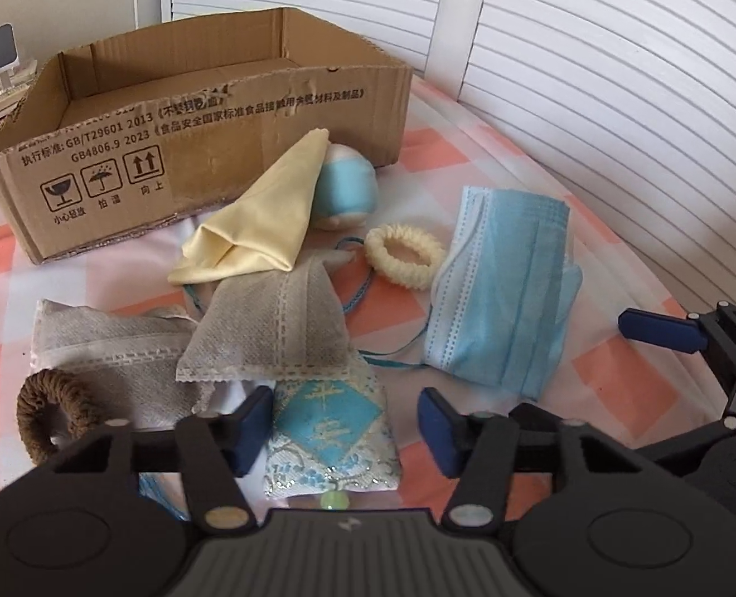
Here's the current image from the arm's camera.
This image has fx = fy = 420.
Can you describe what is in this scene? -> Several small items lie on a cloth-covered surface, including fabric sachets, hair ties, a folded cloth and a face mask. An open cardboard box sits behind them, with white slatted panels in the background. Parts of a dark gripper show along the bottom and right edges.
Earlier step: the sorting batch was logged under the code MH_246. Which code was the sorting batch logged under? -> MH_246
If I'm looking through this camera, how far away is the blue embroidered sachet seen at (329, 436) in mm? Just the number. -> 133
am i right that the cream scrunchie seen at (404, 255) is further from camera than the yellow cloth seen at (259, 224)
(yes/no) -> Yes
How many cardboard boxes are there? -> One
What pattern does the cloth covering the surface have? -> Pink and white checks
